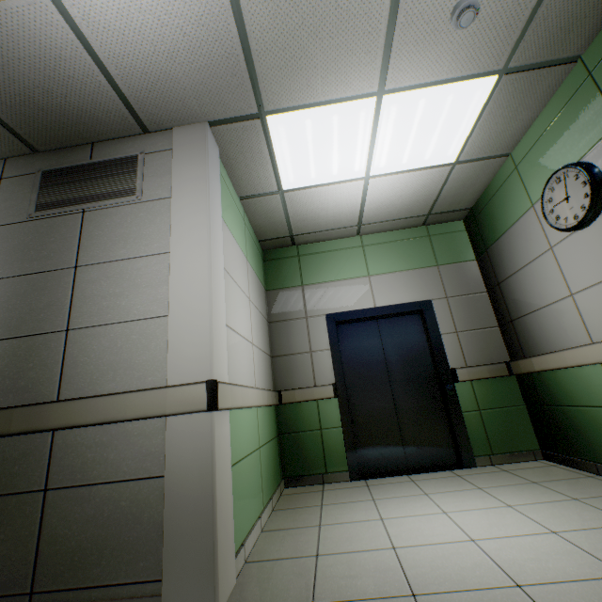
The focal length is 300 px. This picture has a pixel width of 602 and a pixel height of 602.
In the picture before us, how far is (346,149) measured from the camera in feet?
9.89

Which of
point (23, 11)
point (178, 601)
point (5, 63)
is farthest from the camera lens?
point (5, 63)

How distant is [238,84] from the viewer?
2.29 meters

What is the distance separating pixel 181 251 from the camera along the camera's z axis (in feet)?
7.15

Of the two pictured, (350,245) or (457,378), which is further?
(350,245)

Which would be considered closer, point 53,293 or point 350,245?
point 53,293

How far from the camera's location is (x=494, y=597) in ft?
4.56

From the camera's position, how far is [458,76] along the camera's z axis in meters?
2.44

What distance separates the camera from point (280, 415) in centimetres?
397

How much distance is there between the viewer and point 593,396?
2.75 metres

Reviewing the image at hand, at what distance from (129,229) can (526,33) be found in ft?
10.8

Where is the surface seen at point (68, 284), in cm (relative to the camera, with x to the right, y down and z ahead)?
(-171, -12, 221)

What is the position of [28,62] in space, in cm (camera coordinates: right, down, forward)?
(-181, -158, 200)

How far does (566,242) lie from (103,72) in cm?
406

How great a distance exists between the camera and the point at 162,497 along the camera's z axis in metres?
1.71

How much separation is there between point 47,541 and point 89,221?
211 centimetres

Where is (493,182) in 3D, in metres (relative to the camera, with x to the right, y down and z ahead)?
(2.38, -1.47, 3.73)

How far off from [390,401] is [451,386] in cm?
79

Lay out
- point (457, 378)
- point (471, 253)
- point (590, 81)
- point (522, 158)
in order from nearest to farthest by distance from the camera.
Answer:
point (590, 81) → point (522, 158) → point (457, 378) → point (471, 253)

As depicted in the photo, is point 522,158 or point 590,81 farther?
point 522,158

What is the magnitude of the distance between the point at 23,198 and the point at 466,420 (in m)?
5.11

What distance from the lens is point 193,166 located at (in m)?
2.41

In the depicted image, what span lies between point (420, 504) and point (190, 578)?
6.43 ft
